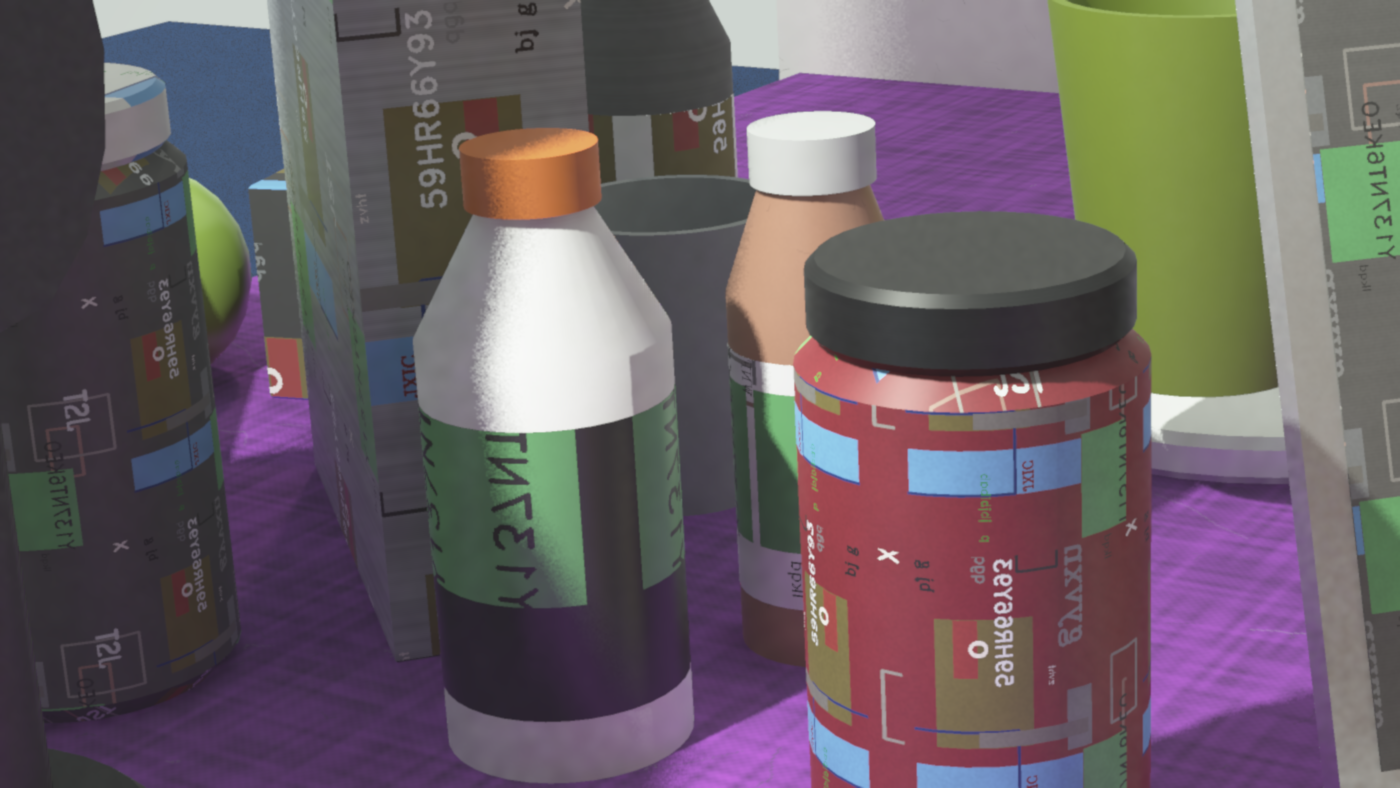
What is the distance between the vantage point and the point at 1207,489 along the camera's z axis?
74.0 centimetres

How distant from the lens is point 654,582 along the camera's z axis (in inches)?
23.01

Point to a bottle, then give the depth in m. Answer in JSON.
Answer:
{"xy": [552, 477], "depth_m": 0.566}

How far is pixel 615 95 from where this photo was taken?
31.39 inches

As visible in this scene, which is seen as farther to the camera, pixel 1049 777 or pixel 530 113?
pixel 530 113

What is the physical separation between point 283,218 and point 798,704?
0.30 m

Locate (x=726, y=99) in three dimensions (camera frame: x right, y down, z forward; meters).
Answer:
(0.008, -0.091, 0.813)

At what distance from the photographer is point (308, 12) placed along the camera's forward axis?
2.143 ft

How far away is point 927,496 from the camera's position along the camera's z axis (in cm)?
46.7

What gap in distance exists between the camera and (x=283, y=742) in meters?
0.62

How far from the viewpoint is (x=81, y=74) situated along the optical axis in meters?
0.47

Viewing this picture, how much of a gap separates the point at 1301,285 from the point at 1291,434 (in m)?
0.03

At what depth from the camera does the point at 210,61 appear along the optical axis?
6.35 meters

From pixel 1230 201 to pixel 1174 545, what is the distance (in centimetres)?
9.8

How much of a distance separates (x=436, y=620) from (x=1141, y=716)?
21.6 cm

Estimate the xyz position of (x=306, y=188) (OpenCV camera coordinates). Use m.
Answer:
(-0.106, -0.055, 0.714)

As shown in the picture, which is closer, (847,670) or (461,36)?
(847,670)
